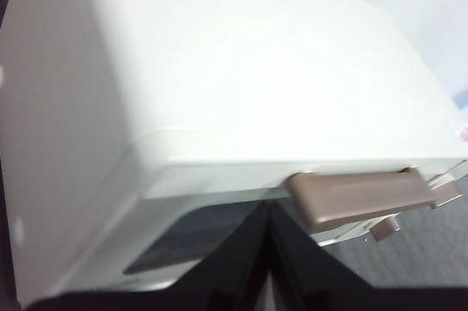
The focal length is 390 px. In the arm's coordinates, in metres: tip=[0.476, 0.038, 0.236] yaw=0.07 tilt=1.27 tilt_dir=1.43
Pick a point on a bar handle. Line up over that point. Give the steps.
Bar handle: at (360, 198)
Going straight down, the gripper lands at: (253, 245)
Offset right in the image ≈ 0.076 m
Offset up in the image ≈ 0.063 m
Image right, in the arm's axes = (cos(yaw), sin(yaw)) = (cos(0.07), sin(0.07)) = (0.998, 0.070)
Image up, in the arm's axes = (-sin(yaw), cos(yaw)) = (-0.070, 0.998)
Move = offset right × image right + offset up × image up = 0.076 × (0.998, 0.070) + 0.063 × (-0.070, 0.998) = (0.071, 0.068) m
Goal = tip + move = (0.476, 0.038) + (0.071, 0.068) = (0.547, 0.106) m
Distance to move = √(0.071² + 0.068²) = 0.098 m
Lined up before moving (within 0.02 m)? 0.098 ≥ 0.02, so no
